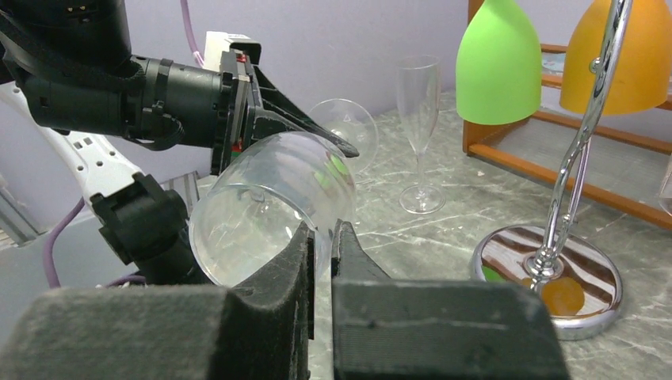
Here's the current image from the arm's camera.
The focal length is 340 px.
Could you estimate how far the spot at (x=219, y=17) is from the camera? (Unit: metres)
0.600
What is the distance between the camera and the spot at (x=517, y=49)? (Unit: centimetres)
30.5
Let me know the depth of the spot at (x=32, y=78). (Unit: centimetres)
19.2
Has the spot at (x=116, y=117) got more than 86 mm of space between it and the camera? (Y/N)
Y
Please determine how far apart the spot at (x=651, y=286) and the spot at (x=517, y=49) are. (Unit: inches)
11.2
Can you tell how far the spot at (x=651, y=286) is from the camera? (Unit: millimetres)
353
